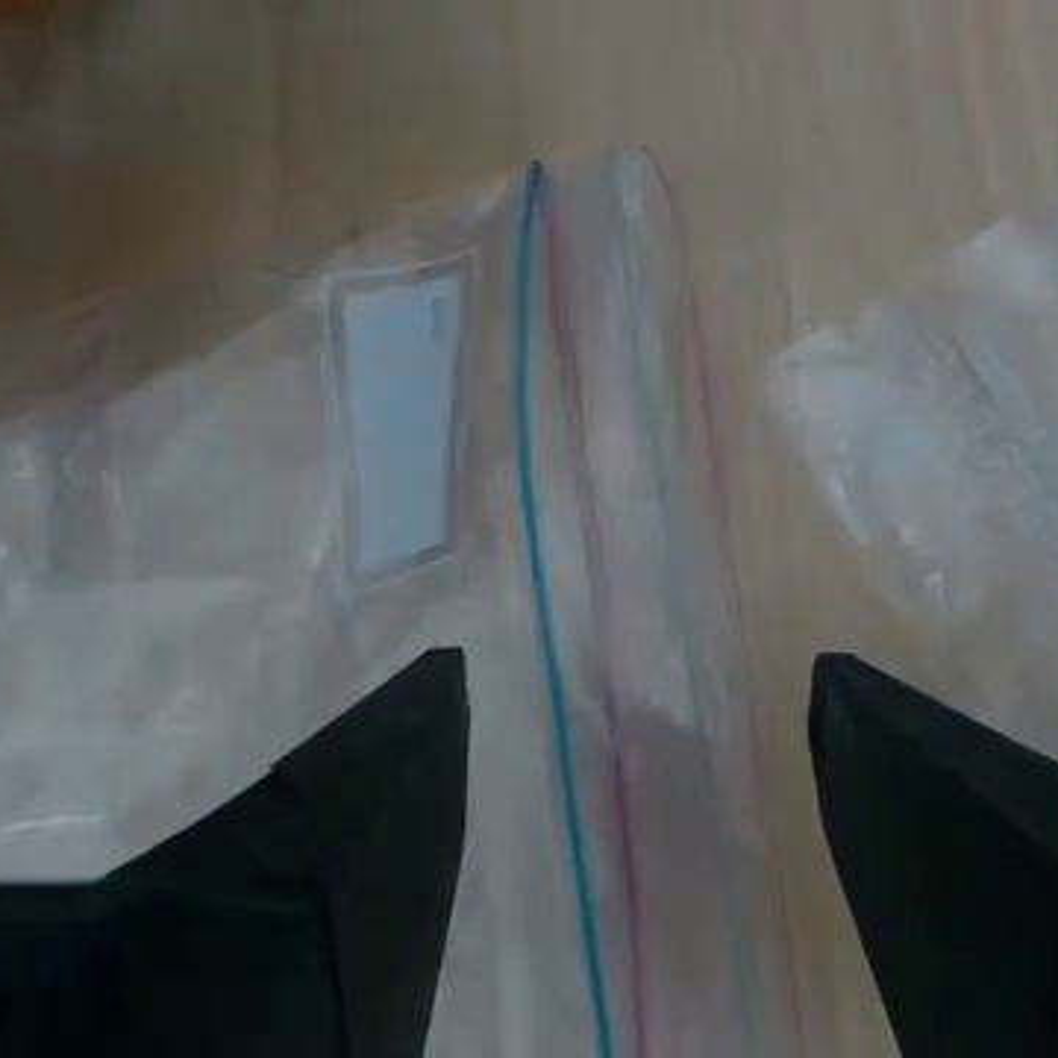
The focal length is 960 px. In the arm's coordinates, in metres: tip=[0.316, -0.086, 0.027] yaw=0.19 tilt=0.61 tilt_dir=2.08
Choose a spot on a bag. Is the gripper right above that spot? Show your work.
Bag: at (121, 586)
Where the gripper would land: (658, 701)
Offset right in the picture ~ -0.091 m
Offset up in the picture ~ 0.020 m
Picture right, in the arm's axes = (cos(yaw), sin(yaw)) = (cos(0.19), sin(0.19)) = (0.982, 0.189)
Picture up, in the arm's axes = (-sin(yaw), cos(yaw)) = (-0.189, 0.982)
Move = offset right * picture right + offset up * picture up = -0.091 * (0.982, 0.189) + 0.020 * (-0.189, 0.982) = (-0.093, 0.002) m
Target = tip + move = (0.316, -0.086) + (-0.093, 0.002) = (0.223, -0.084) m
Distance to move = sqrt((-0.093)**2 + 0.002**2) = 0.093 m
Lined up (within 0.02 m)? 0.093 >= 0.02, so no
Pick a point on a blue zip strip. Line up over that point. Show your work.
Blue zip strip: at (539, 177)
Where the gripper would land: (658, 701)
Offset right in the picture ~ -0.017 m
Offset up in the picture ~ 0.085 m
Picture right, in the arm's axes = (cos(yaw), sin(yaw)) = (cos(0.19), sin(0.19)) = (0.982, 0.189)
Picture up, in the arm's axes = (-sin(yaw), cos(yaw)) = (-0.189, 0.982)
Move = offset right * picture right + offset up * picture up = -0.017 * (0.982, 0.189) + 0.085 * (-0.189, 0.982) = (-0.033, 0.080) m
Target = tip + move = (0.316, -0.086) + (-0.033, 0.080) = (0.283, -0.006) m
Distance to move = sqrt((-0.033)**2 + 0.080**2) = 0.087 m
Lined up before the move (within 0.02 m)? 0.087 >= 0.02, so no
